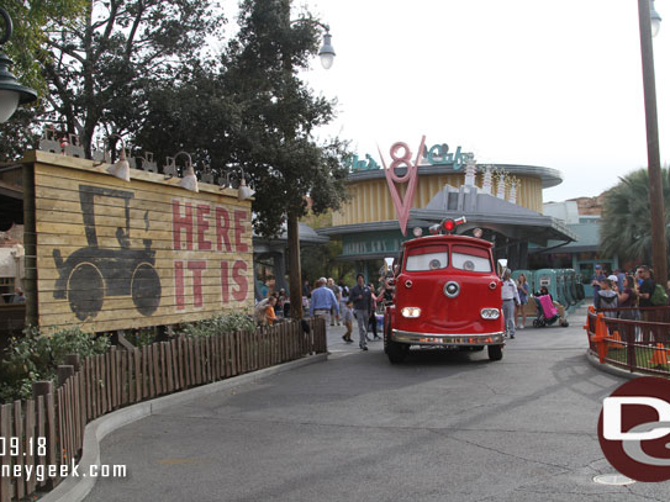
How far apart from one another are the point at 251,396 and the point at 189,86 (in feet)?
25.1

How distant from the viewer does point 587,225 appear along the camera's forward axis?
4593 cm

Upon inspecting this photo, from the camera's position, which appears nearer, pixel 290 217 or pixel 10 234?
pixel 290 217

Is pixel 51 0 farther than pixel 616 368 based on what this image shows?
No

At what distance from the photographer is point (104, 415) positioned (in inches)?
349

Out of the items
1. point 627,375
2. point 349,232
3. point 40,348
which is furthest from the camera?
point 349,232

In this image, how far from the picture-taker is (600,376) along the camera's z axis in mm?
11511

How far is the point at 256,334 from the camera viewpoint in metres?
13.2

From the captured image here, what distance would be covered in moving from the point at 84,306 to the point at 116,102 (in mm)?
6360

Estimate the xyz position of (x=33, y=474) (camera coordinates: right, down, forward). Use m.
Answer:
(-2.46, 1.82, 5.64)

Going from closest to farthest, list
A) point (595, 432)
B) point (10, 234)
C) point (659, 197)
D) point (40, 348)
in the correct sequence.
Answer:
point (595, 432) < point (40, 348) < point (659, 197) < point (10, 234)

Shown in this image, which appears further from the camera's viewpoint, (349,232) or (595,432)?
(349,232)

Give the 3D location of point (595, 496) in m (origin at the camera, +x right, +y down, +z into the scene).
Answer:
(2.01, 1.89, 5.30)

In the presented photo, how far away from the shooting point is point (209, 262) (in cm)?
1344

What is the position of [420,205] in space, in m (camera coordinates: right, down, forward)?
(5.54, -2.97, 44.77)

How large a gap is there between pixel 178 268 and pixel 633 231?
29389mm

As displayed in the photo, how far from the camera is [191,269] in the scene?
13.0 metres

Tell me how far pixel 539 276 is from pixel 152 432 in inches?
794

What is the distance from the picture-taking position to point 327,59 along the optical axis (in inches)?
643

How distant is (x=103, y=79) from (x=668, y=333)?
41.5 feet

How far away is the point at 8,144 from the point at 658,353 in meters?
14.1

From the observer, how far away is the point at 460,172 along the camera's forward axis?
144 feet

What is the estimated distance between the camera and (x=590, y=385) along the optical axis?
34.8ft
